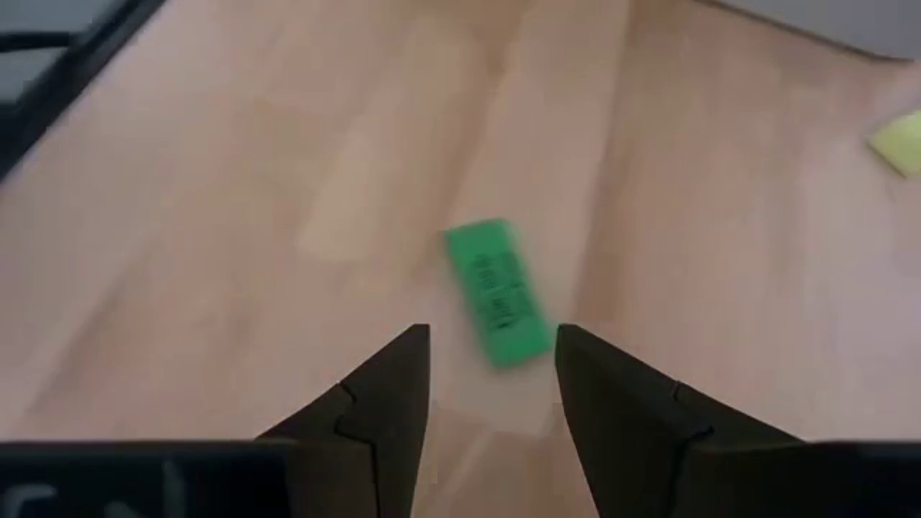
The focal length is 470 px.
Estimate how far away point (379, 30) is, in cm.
20.0
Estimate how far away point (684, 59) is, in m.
0.20
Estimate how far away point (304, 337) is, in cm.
13.9
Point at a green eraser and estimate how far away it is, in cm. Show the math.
Position in the image: (495, 289)
Opposite edges: (470, 223), (525, 360)
Size in pixels = sqrt((525 - 470)^2 + (360 - 223)^2) = 148 px
Real size ≈ 4.8 cm
Distance from the camera = focal length * real size / size in pixels = 470 * 4.8 / 148 = 15.2 cm
